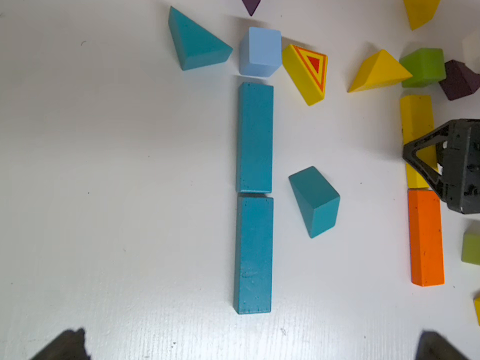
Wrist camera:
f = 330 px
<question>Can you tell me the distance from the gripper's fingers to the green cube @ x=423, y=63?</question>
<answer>328 millimeters</answer>
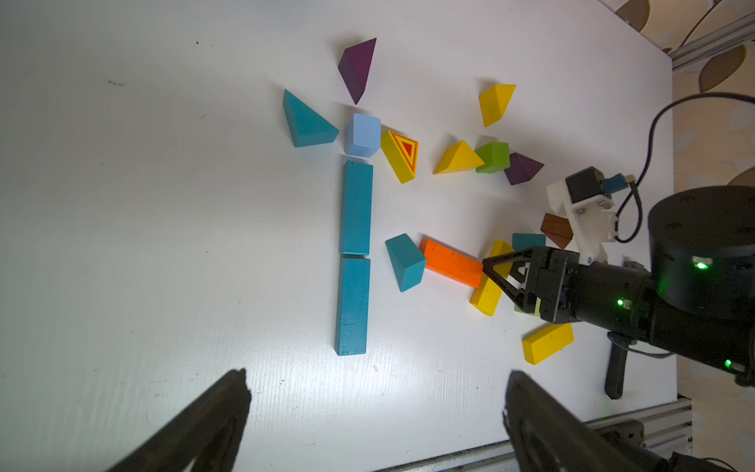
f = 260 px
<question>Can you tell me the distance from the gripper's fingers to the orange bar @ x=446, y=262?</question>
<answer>234 millimeters</answer>
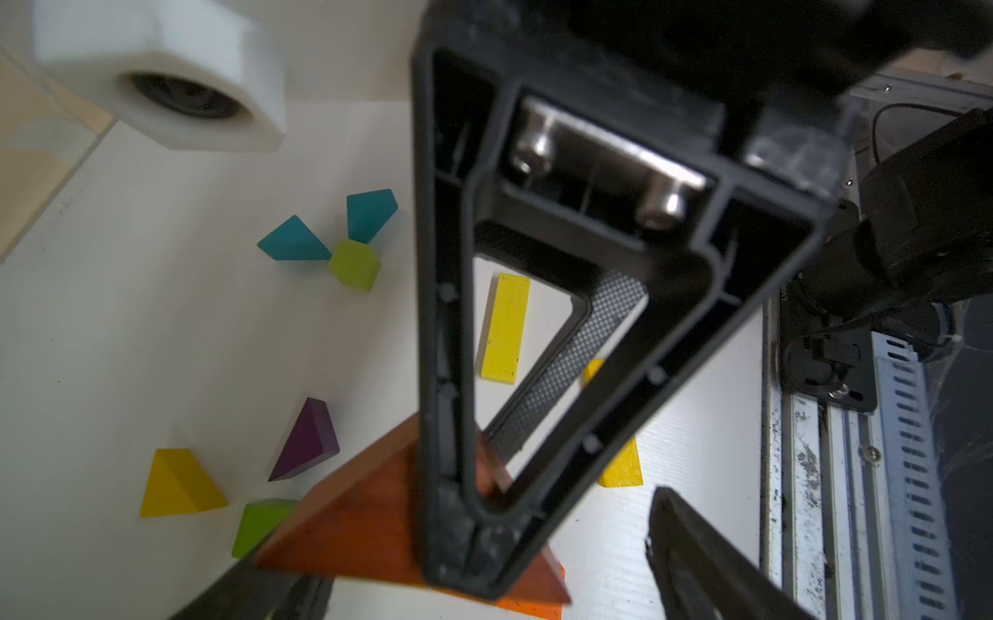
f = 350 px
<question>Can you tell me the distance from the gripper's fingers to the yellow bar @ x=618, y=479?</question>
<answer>200 millimeters</answer>
